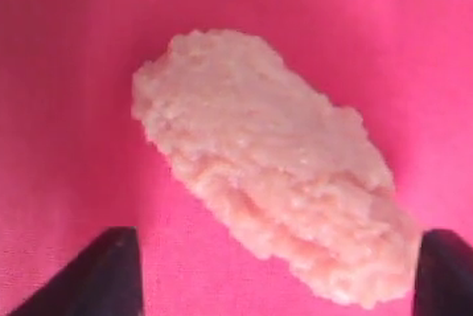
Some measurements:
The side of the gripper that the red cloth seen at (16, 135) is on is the left.
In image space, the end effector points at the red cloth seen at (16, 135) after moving up.
